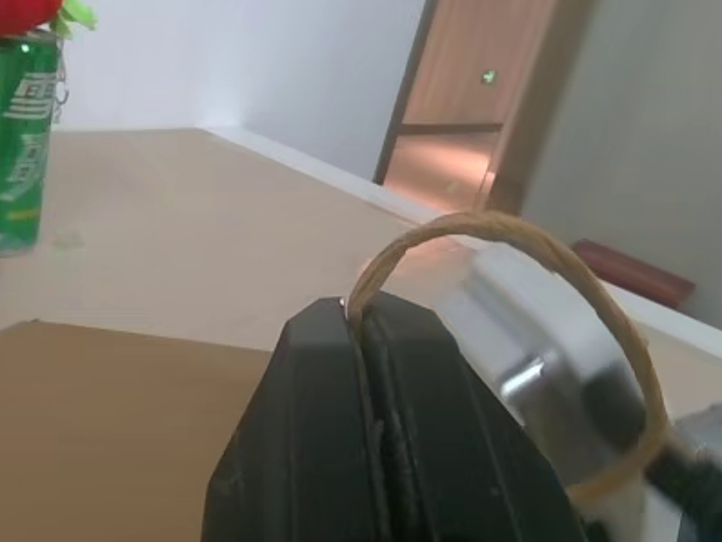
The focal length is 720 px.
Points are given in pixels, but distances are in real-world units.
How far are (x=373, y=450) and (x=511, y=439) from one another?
0.013 m

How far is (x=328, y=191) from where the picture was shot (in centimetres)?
82.4

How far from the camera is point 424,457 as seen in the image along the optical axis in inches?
2.46

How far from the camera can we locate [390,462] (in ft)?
0.210

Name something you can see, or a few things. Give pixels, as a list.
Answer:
- cord handle (508, 233)

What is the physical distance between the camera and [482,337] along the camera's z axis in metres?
0.145

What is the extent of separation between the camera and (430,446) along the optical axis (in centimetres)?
6.3

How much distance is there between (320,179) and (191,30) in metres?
0.234

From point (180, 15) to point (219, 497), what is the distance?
84.3 centimetres

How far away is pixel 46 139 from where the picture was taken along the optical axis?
0.454m

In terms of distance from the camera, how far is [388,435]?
6.6cm

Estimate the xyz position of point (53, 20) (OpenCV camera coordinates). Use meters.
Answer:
(-0.185, -0.152, 0.418)

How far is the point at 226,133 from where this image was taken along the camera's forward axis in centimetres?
93.0

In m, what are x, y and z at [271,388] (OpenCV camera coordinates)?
(-0.009, 0.012, 0.071)

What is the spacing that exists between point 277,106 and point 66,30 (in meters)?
0.613
